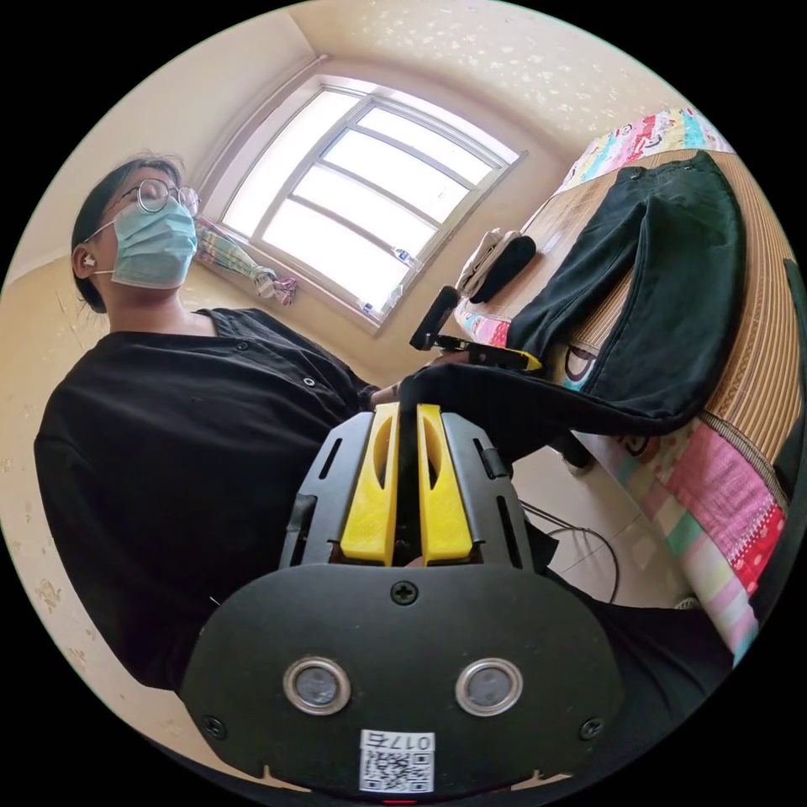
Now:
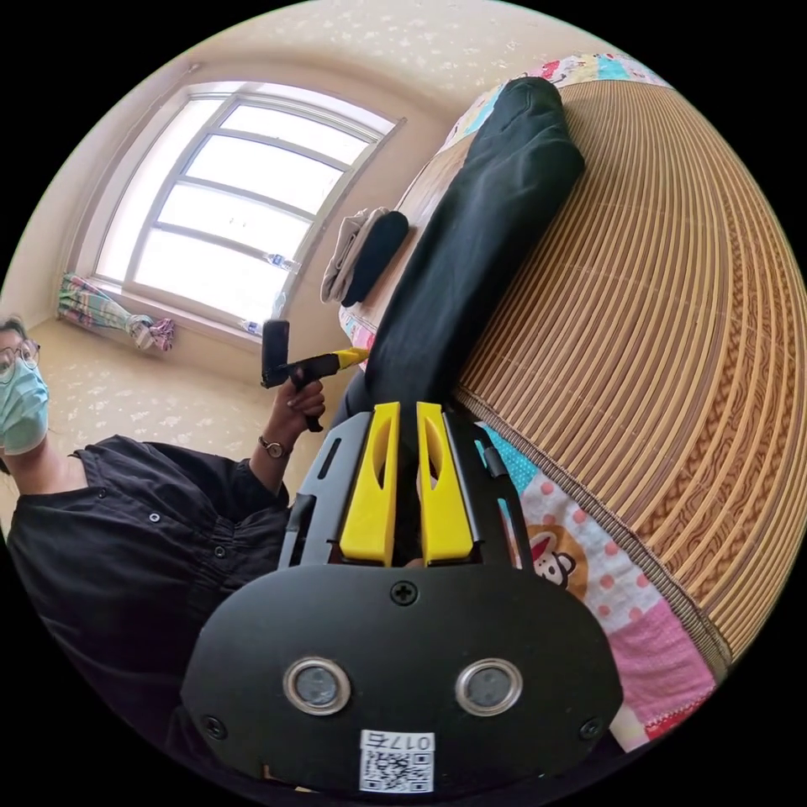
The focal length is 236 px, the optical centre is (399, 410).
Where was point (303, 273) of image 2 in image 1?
[424, 272]
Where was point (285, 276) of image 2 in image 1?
[405, 271]
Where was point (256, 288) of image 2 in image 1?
[376, 276]
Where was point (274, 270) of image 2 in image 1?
[397, 263]
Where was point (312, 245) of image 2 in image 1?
[436, 249]
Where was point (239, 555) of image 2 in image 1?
hidden
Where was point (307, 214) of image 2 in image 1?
[433, 221]
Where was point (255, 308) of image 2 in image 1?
[372, 293]
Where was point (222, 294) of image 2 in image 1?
[345, 273]
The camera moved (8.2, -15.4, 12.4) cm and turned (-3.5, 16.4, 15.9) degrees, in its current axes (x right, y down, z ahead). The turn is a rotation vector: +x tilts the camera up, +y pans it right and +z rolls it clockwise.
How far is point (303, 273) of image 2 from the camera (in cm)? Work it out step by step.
Same point in image 1: (424, 272)
Lens distortion: too large to triangulate
Depth ≈ 129.5 cm
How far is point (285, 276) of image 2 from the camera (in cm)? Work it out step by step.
Same point in image 1: (405, 271)
Lens distortion: too large to triangulate
Depth ≈ 135.2 cm
